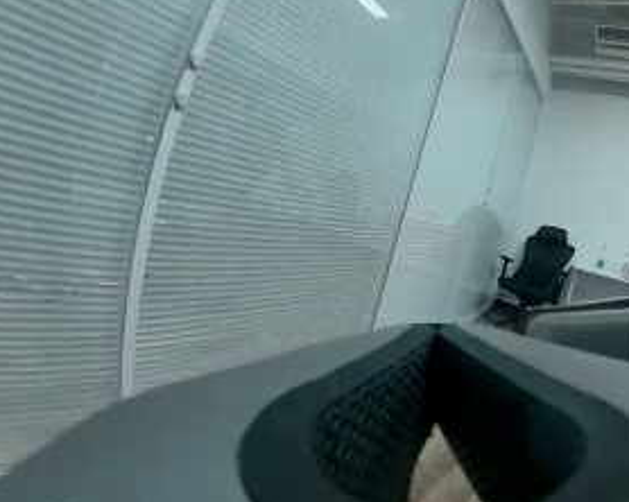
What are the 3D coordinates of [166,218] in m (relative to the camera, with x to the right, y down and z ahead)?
(-0.371, -0.069, 0.881)

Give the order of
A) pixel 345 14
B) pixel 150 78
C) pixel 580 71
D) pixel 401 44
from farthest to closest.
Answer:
pixel 580 71, pixel 401 44, pixel 345 14, pixel 150 78

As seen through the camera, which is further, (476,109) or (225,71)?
(476,109)

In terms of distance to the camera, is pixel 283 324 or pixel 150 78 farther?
pixel 283 324

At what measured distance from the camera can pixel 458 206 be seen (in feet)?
6.68

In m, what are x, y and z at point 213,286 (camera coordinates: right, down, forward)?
(-0.290, 0.105, 1.052)

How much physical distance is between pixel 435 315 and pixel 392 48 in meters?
1.80

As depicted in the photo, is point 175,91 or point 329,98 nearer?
point 175,91

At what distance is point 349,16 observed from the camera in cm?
96.4

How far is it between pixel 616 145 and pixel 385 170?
10.009ft

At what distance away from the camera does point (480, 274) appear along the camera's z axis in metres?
2.81

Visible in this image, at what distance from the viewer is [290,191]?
3.644ft

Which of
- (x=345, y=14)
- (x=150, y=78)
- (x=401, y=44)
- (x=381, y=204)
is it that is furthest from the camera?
(x=381, y=204)

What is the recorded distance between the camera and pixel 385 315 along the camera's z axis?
1811 mm

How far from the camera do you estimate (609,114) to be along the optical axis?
8.174 ft

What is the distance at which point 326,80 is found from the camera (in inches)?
40.32

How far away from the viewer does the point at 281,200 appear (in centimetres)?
110.2

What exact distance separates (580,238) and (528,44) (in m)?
2.11

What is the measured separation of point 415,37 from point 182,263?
3.954 feet

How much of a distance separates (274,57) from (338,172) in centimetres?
47.6

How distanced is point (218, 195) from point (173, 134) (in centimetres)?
21.5

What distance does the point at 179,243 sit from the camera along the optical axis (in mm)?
930

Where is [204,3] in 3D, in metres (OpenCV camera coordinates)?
(-0.302, -0.558, 0.699)
